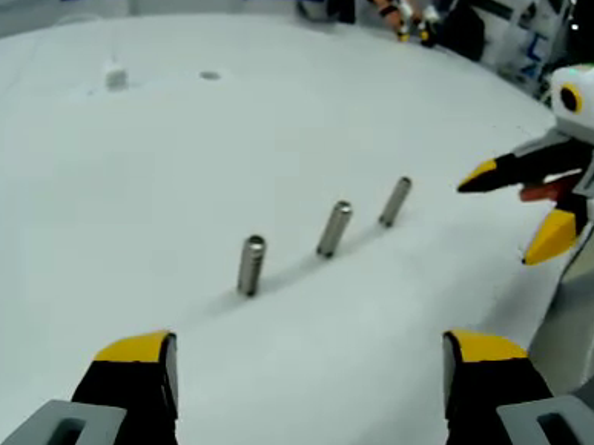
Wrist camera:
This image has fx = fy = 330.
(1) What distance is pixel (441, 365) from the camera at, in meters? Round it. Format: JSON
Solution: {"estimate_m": 0.22}
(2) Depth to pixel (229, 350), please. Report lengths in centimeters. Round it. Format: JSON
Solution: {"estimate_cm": 21}
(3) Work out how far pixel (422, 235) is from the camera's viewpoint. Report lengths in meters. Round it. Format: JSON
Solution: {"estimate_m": 0.33}
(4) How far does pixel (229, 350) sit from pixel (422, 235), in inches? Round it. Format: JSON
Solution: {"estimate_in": 9}
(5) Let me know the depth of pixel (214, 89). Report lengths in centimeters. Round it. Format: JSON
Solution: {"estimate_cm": 48}
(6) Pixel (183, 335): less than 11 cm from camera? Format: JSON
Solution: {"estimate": false}
